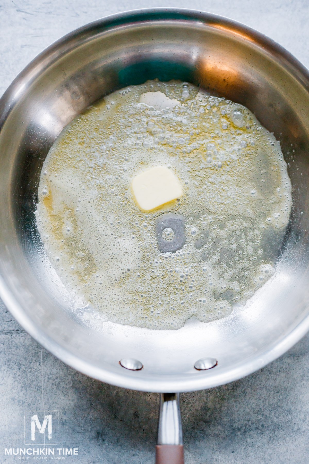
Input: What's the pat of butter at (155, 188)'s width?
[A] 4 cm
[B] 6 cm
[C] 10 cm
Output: A
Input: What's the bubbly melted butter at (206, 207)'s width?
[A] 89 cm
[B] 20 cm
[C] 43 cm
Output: B
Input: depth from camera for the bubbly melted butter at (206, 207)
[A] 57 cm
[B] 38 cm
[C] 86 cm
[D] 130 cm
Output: B
